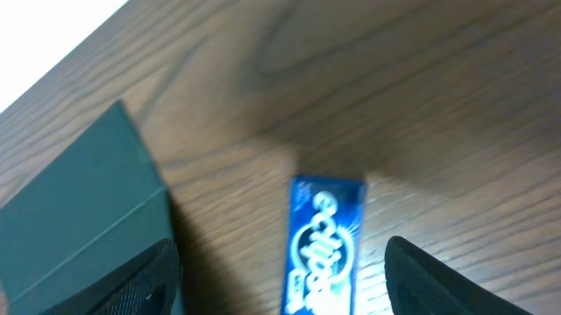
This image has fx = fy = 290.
- Imagine arms parked at each side of the frame. Which arm, left or right, would need to stretch more to reach the lid?
[1] left
[2] right
- [2]
- If something is placed just right of the lid in the picture, is it on the side of the lid that faces the small blue packet at (323,245)?
[1] yes
[2] no
- [1]
